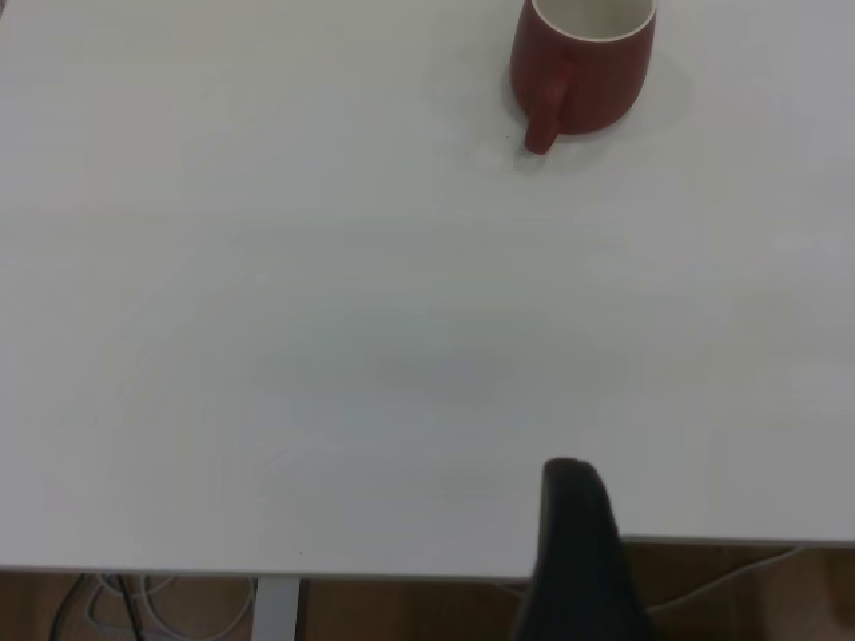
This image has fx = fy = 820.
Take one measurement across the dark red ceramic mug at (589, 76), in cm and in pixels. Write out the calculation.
Actual size ≈ 9.0 cm
Edges: (510, 76), (644, 76)
Size in the image = 644 - 510 = 134 px
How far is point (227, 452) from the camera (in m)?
0.47
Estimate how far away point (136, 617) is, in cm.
127.3
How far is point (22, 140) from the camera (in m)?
0.57
